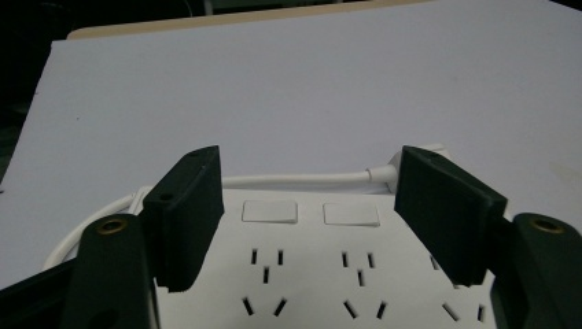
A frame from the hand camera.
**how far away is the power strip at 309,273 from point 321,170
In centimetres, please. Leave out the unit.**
9.6

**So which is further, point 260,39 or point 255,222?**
point 260,39

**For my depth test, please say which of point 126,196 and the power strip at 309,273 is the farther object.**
point 126,196

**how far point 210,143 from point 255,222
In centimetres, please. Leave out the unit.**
10.4

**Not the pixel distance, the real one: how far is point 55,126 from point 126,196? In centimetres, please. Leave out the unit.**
11.6

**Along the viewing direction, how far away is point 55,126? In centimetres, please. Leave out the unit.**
24.3

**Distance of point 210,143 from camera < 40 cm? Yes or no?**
yes

